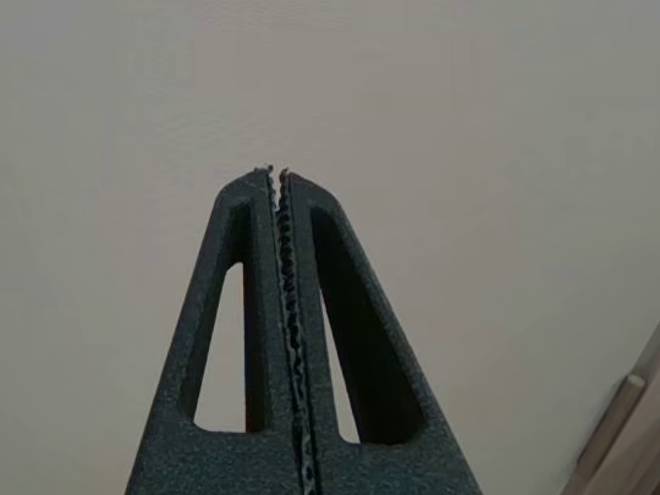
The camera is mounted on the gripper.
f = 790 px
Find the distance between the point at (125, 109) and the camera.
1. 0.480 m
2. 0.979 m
1
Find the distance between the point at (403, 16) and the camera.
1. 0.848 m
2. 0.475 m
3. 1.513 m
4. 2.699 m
2
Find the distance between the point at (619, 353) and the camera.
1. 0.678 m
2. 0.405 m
1
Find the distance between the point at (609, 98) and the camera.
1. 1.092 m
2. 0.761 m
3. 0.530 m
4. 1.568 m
3
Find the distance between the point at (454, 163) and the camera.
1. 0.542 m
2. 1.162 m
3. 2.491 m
1
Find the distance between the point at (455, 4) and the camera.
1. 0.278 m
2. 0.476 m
2
